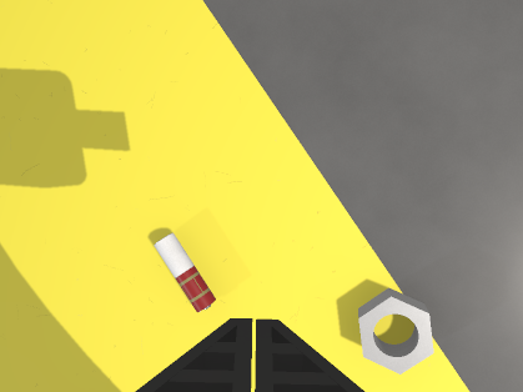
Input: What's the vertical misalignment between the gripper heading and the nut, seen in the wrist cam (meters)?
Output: 0.123 m down
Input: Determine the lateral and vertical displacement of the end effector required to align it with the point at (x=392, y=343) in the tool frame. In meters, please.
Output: 0.081 m right, 0.127 m down
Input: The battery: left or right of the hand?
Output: left
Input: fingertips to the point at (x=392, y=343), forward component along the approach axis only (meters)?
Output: ~0.163 m
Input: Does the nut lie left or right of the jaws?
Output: right
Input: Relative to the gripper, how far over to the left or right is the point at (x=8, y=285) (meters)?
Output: 0.171 m left
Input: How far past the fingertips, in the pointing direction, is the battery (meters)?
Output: ~0.183 m
